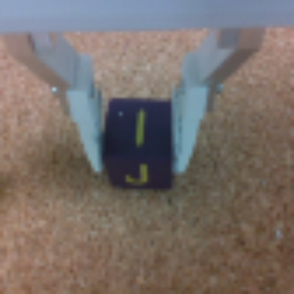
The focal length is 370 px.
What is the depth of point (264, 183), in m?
0.20
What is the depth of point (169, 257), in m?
0.18
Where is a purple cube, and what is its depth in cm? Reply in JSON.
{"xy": [138, 152], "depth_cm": 17.5}
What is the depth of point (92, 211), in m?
0.19
